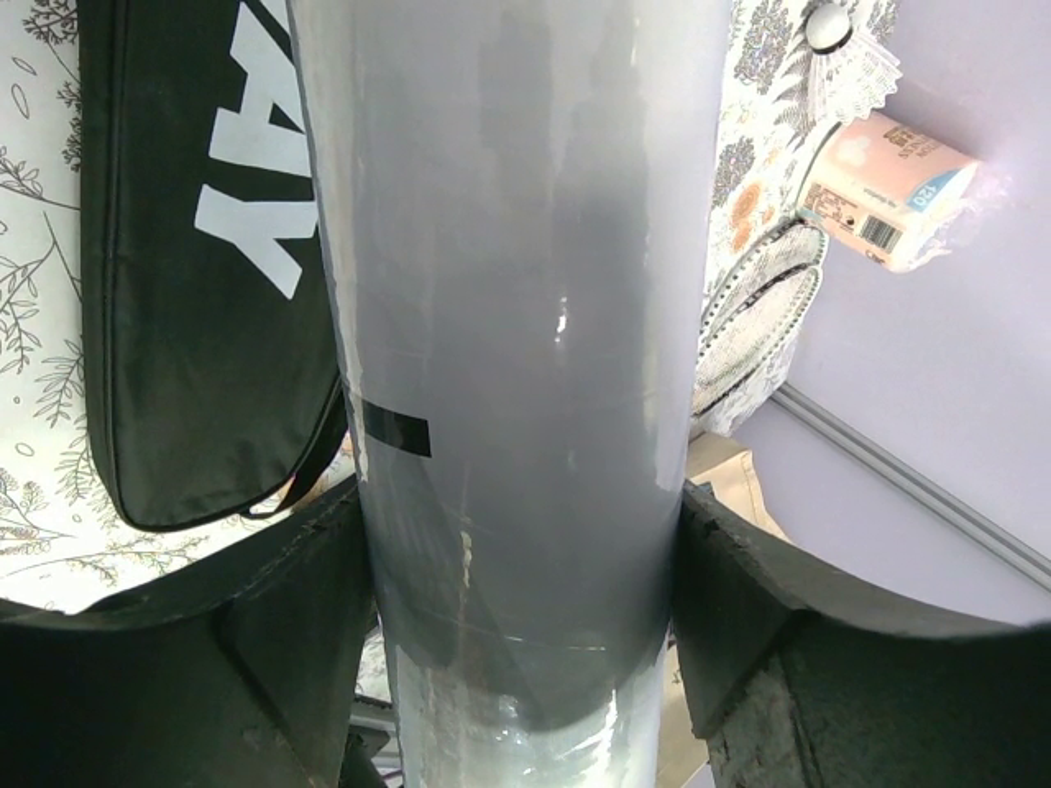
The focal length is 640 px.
If I put my fingers on the left side of the white shuttlecock at x=856, y=73, from the camera's view, are they between the white shuttlecock at x=856, y=73 and the tube at x=513, y=148? yes
If a text caption were centered exactly between the paper roll at x=884, y=187 and the tube at x=513, y=148, on which side of the caption would the paper roll at x=884, y=187 be: right or left? right
Stretching a string straight from the camera to each, which of the white shuttlecock at x=856, y=73 or the tube at x=513, y=148 needs more string? the white shuttlecock
Which vertical edge of the frame is not the closest one to the white shuttlecock at x=856, y=73, left or right? left
